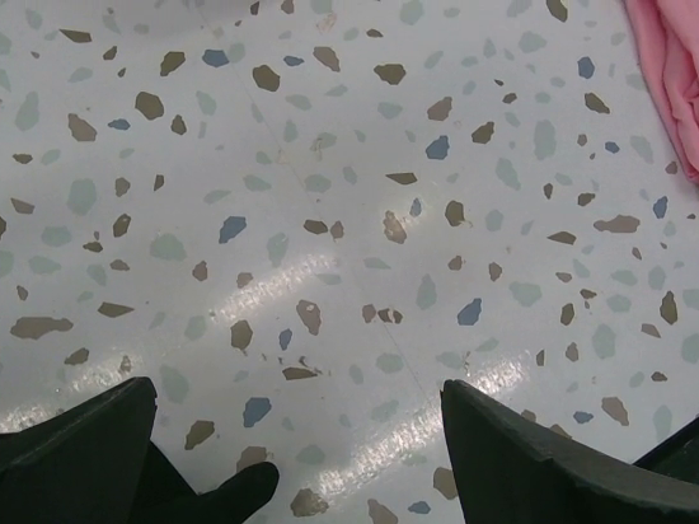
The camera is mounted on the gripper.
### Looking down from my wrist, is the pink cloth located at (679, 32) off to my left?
no

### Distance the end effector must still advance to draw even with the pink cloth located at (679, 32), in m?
roughly 0.255 m

